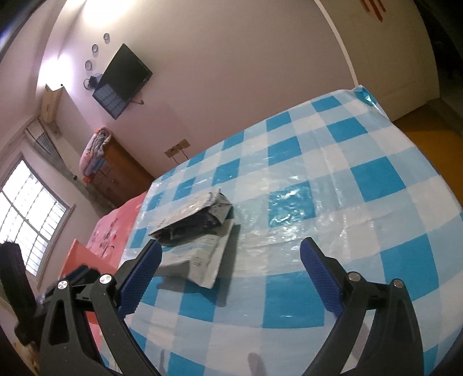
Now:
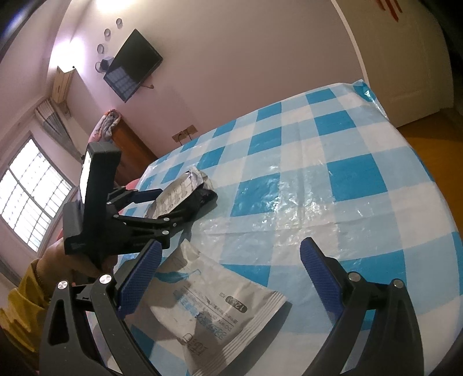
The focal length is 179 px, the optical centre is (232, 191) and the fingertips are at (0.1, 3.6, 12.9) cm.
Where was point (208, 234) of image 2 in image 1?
[247, 248]
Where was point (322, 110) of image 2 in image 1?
[332, 118]
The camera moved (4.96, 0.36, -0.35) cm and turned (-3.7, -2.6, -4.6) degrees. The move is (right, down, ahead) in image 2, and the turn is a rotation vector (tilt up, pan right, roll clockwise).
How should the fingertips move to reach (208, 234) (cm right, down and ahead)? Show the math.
Same point in image 1: (247, 248)
Lens distortion: small
With the camera's turn undone = (247, 248) rotated by (3.7, 2.6, 4.6) degrees = (251, 237)
Parallax in x = 251 - 208 = 43 px
Pixels from centre = 251 - 232 = 19 px
Depth = (focal length * move right - pixels from centre * move ahead) / parallax = (179 * 4.96 - 19 * (-0.35)) / 43 = (887.84 - (-6.65)) / 43 = 894.49 / 43 = 20.8 cm
Right of the camera ~ -2.9 cm
Down from the camera ~ 5.1 cm
Offset = (right, down, depth) - fingertips = (-2.9, 5.1, 20.8) - (0.1, 3.6, 12.9) = (-3.0, 1.5, 7.9) cm
Between the fingers? no
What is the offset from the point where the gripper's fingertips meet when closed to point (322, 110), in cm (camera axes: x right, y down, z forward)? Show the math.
Same point in image 1: (332, 118)
Lens distortion: too large to triangulate
Depth ~ 24.8 cm
Right of the camera ~ 15.0 cm
Down from the camera ~ -13.5 cm
Offset = (right, down, depth) - fingertips = (15.0, -13.5, 24.8) - (0.1, 3.6, 12.9) = (14.9, -17.1, 11.9) cm
Between the fingers? no
